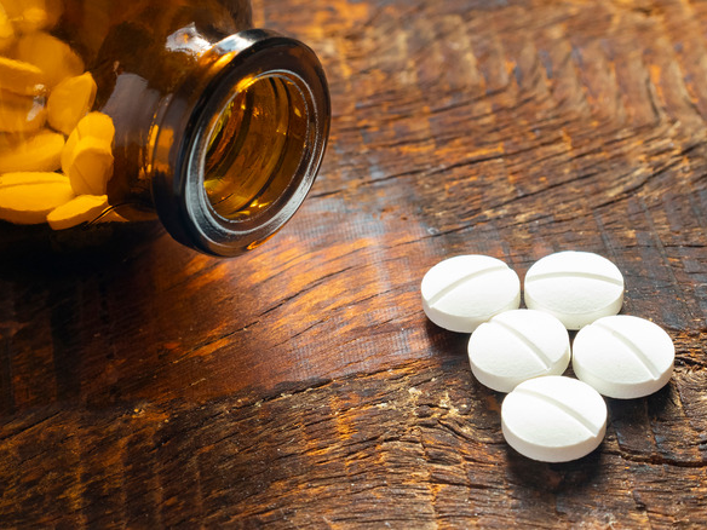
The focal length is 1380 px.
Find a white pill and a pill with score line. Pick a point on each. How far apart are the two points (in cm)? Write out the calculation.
White pill: pixel (518, 349), depth ≈ 13.6 cm
Pill with score line: pixel (469, 292), depth ≈ 14.1 cm
Difference across the image ≈ 0.7 cm
Depth difference = 14.1 - 13.6 = 0.5 cm
Total distance = sqrt(difference across the image^2 + depth difference^2) = sqrt(0.7^2 + 0.5^2) = 0.9 cm
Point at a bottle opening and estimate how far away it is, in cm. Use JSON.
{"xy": [242, 143], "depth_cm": 14.4}
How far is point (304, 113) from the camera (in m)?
0.14
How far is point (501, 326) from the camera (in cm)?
13.8
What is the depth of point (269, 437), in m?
0.14
